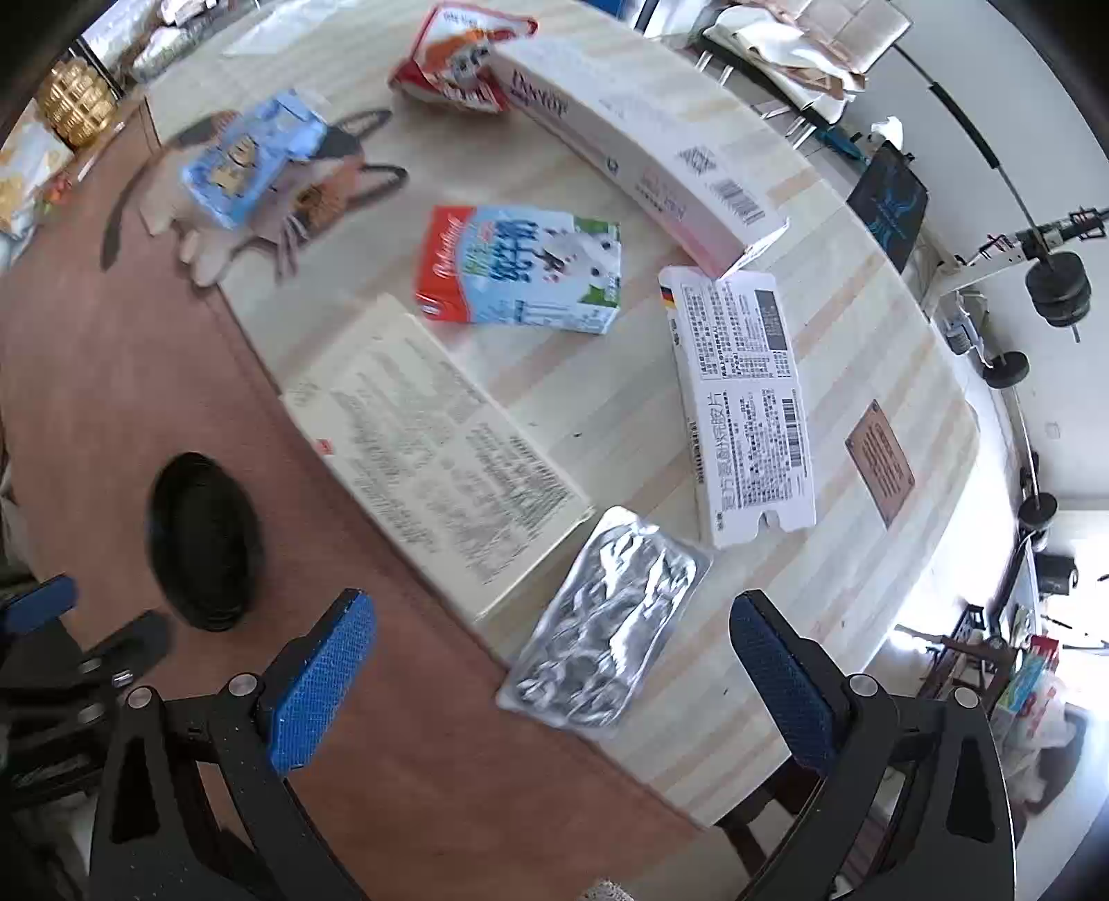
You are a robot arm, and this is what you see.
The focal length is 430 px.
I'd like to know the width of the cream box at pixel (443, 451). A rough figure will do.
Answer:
8cm
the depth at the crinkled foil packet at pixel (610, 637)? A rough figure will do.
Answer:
20cm
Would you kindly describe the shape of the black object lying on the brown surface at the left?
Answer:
The black object on the brown surface is round, looking oval from this angle.
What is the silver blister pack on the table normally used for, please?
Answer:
Holding pills or tablets
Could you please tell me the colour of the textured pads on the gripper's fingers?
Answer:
The textured pads on the gripper's fingers are blue.
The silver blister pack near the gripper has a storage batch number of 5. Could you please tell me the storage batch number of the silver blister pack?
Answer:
The storage batch number of the silver blister pack is 5.
